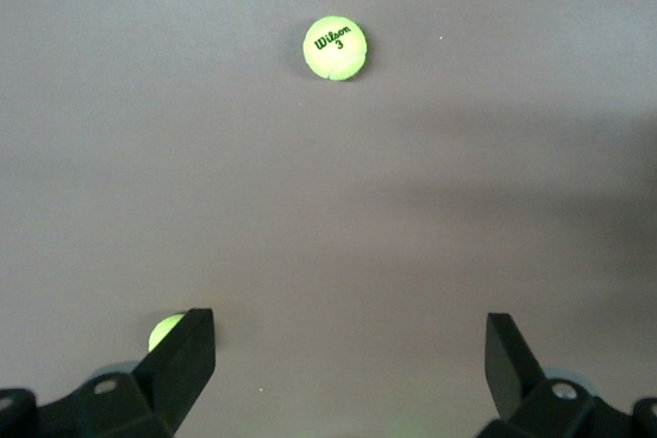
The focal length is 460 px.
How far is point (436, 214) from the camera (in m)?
0.59
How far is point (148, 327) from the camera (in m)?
0.61
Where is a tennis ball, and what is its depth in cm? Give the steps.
Location: (335, 47)
Edge pixels: (307, 33), (363, 62)
Size in the image = √((363 − 307)² + (62 − 33)²) = 63 px
Physical size ≈ 6.6 cm
Distance = focal length × physical size / size in the image = 460 × 6.6 / 63 = 48.2 cm
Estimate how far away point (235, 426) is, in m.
0.66
